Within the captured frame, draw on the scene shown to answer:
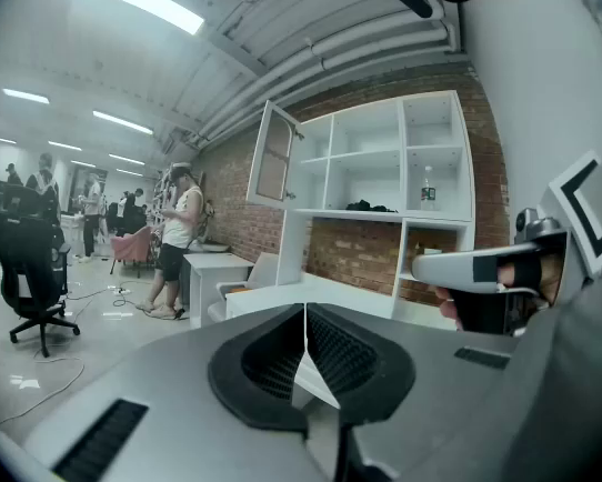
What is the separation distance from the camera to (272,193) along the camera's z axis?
0.966 metres

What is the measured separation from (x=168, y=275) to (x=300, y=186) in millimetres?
1565

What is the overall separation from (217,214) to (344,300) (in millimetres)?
2218

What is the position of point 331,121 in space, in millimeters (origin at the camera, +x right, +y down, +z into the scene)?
(188, -734, 871)

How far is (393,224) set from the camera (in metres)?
0.953

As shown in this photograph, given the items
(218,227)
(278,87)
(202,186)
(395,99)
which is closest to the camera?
(395,99)

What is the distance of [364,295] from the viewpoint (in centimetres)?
98.0

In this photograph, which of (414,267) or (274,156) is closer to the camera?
(414,267)

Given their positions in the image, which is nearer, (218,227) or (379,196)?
(379,196)

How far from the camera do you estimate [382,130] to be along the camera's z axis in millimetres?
904

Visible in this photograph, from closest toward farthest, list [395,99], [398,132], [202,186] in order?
1. [395,99]
2. [398,132]
3. [202,186]

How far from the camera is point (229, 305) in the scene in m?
0.831

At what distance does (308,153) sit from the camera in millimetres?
1140

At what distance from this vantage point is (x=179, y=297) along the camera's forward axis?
63.54 inches

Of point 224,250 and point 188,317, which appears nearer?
point 188,317

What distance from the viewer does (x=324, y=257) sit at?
1252 millimetres

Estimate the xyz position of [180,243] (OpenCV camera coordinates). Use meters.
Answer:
(-1.183, 0.050, 1.456)

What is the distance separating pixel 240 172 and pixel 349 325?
2319mm

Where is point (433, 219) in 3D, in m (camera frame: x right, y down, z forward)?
(0.548, -0.078, 0.579)

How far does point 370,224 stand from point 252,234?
4.069 feet

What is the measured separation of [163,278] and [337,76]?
2.569m

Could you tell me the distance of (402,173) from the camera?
2.135 ft

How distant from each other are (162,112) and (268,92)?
218.5 centimetres
